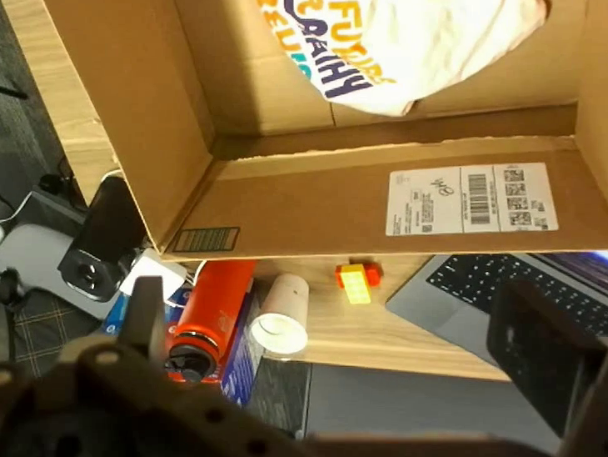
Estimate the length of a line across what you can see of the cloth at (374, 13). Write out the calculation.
Real span: about 30.0 cm
Opposite edges: (262, 13), (546, 13)
Span in pixels = 546 - 262 = 284 px
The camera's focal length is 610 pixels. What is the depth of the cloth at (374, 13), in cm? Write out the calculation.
Depth = focal length * real span / span in pixels = 610 * 30.0 / 284 = 64.4 cm
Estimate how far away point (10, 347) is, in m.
1.54
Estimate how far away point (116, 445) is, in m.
0.12
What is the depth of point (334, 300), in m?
1.02
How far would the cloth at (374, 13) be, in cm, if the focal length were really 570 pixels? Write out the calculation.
Depth = focal length * real span / span in pixels = 570 * 30.0 / 284 = 60.2 cm
